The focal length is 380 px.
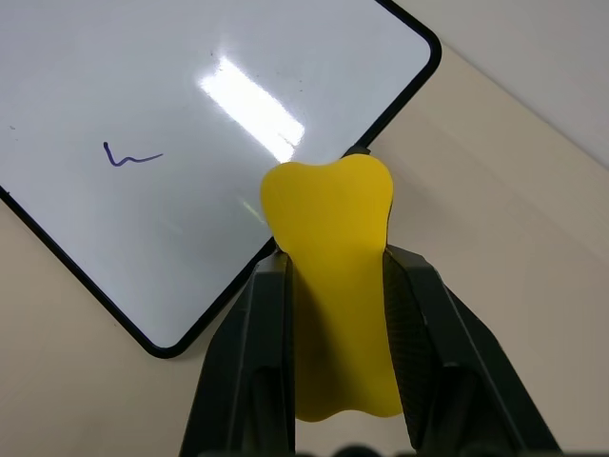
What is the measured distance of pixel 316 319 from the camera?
0.094m

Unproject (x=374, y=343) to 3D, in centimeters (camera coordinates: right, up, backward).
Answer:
(1.9, -2.9, -9.3)

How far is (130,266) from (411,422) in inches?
5.68

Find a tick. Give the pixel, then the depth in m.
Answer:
(128, 158), 0.178 m

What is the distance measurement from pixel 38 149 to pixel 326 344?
0.561ft

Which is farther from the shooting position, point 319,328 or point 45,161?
point 45,161

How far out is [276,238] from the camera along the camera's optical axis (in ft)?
0.324

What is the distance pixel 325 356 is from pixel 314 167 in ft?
0.165

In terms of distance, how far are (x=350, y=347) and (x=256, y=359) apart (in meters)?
0.039

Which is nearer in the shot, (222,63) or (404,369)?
(404,369)

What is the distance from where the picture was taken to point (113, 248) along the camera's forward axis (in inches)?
6.92

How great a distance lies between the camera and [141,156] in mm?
178

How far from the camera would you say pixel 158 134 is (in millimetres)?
178

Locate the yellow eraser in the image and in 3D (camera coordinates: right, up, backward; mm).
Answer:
(335,276), at (9, -12, -95)

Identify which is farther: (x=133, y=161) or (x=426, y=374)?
(x=133, y=161)

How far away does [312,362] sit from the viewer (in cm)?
9.4

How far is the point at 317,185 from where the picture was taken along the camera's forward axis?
10.2cm

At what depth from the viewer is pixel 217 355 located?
0.064m

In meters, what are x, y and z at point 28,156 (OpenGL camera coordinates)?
(-0.131, 0.034, -0.178)
